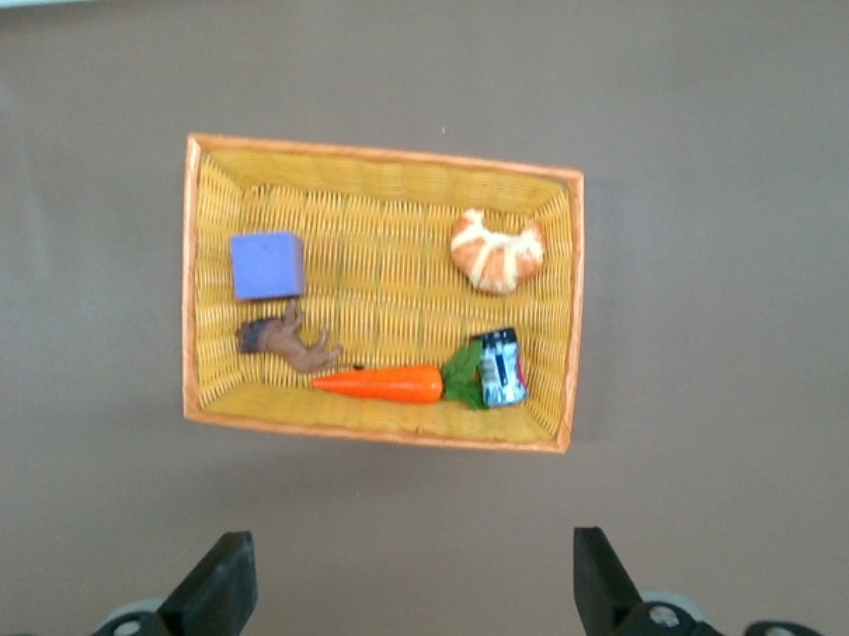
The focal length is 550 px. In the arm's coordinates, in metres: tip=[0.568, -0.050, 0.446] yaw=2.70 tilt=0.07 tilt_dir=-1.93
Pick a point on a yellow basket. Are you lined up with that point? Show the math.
Yellow basket: at (380, 152)
Spot straight below the gripper: (440, 375)
Gap right in the image ≈ -0.055 m
Gap up in the image ≈ 0.225 m
Image right, in the arm's axes = (cos(yaw), sin(yaw)) = (cos(2.70), sin(2.70)) = (-0.904, 0.427)
Image up, in the arm's axes = (-sin(yaw), cos(yaw)) = (-0.427, -0.904)
Move = gap right × image right + gap up × image up = -0.055 × (-0.904, 0.427) + 0.225 × (-0.427, -0.904) = (-0.046, -0.227) m
Target = tip + move = (0.568, -0.050) + (-0.046, -0.227) = (0.522, -0.277) m
Length of the move = √((-0.046)² + (-0.227)²) = 0.232 m
Lined up (within 0.02 m)? 0.232 ≥ 0.02, so no
